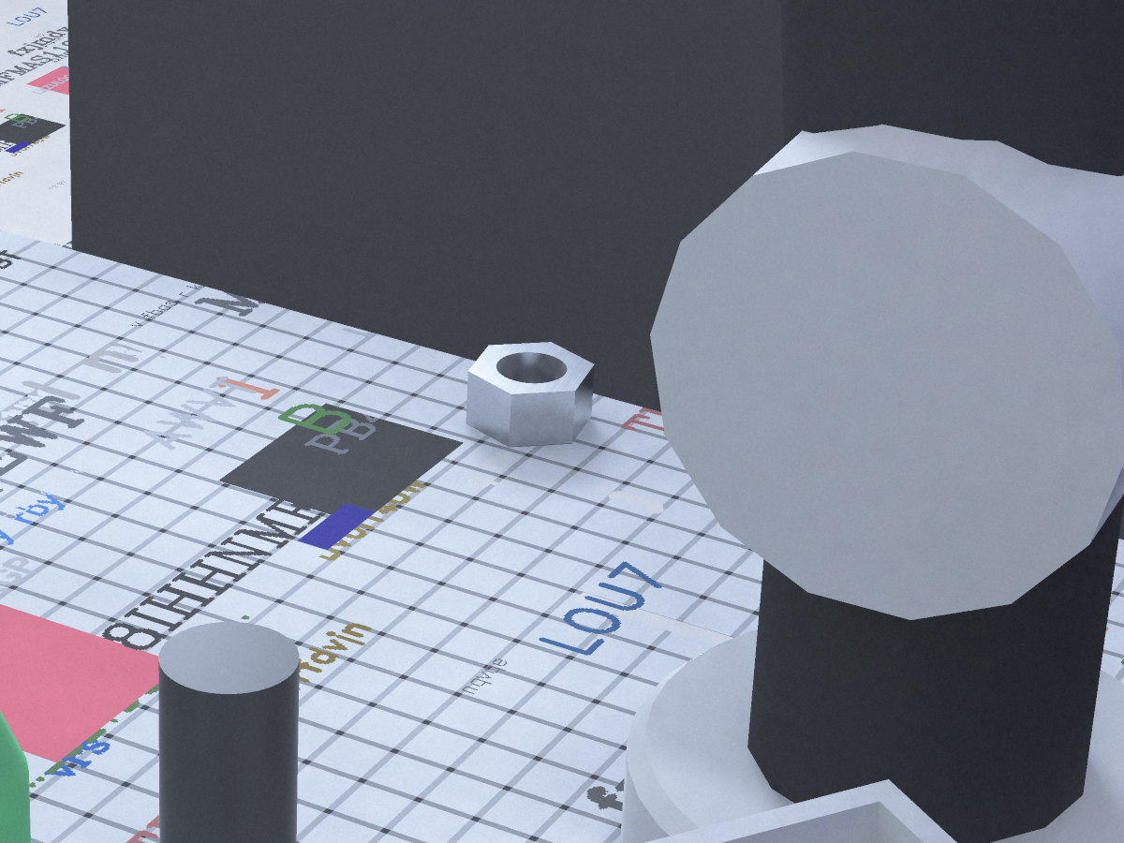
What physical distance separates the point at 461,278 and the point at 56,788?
1.459 ft

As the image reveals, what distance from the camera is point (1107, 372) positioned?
2.118 feet

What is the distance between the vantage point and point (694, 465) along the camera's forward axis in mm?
693

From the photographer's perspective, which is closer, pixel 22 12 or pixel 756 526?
pixel 756 526

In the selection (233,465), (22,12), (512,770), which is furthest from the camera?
(22,12)

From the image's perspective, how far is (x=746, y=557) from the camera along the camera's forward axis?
912mm

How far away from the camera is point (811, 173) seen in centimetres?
65.5

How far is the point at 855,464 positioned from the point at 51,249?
1.489ft

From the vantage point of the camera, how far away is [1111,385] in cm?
64.6

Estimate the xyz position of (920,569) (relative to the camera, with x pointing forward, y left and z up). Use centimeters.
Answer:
(68.0, -7.2, -3.0)

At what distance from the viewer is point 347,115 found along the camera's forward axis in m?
1.207

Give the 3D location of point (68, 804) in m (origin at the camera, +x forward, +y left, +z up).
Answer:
(0.790, 0.115, -0.089)

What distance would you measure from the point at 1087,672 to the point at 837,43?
15.5 centimetres

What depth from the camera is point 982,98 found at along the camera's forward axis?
25.77 inches

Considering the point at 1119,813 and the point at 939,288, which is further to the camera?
the point at 1119,813

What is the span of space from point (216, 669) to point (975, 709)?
159 mm

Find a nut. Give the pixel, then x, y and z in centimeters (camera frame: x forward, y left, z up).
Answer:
[529, 394], at (95.6, 0.9, 0.8)

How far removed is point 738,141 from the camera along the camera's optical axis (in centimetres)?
113.6
